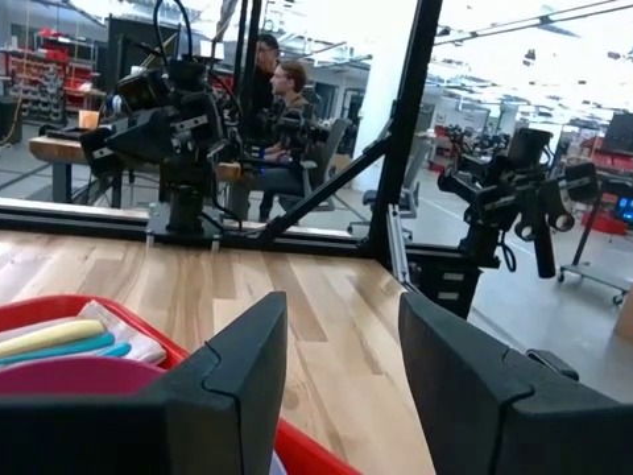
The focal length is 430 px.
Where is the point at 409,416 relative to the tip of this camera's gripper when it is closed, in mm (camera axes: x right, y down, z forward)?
(80, 149, 294)

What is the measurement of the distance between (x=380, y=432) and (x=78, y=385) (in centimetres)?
24.7

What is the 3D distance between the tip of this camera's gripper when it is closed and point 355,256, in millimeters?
728

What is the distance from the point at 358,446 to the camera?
0.355 m

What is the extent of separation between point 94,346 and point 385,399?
0.288 metres

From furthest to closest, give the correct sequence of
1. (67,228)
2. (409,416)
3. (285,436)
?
(67,228) → (409,416) → (285,436)

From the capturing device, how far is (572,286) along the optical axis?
150.79 inches

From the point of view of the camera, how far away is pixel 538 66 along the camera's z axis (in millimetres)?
4756

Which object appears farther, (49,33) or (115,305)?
(49,33)

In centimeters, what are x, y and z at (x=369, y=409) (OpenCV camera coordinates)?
(5.0, 16.3, 40.3)

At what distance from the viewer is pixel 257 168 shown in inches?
85.03

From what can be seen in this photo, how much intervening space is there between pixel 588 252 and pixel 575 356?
1.977 metres

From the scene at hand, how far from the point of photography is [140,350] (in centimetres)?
39.8

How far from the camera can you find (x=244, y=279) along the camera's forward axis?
648 mm

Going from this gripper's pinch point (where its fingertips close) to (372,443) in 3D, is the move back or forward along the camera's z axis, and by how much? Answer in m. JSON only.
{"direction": "forward", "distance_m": 0.250}

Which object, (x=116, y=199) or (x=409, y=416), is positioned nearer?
(x=409, y=416)

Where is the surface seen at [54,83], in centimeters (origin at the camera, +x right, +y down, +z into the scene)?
(-262.9, -154.2, 422.8)

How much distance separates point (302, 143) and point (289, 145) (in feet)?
0.207

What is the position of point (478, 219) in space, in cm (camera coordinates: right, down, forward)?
(33.5, -3.7, 89.2)

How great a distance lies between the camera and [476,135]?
490.8 centimetres

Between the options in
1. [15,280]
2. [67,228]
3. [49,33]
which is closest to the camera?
[15,280]

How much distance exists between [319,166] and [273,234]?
166.5 cm

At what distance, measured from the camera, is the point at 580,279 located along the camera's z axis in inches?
160.49

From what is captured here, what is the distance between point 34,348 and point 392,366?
14.24 inches

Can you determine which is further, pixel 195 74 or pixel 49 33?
pixel 49 33

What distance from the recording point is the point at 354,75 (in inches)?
193.33

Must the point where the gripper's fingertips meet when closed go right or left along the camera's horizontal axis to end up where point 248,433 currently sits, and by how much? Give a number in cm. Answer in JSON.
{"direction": "left", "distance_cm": 1.9}
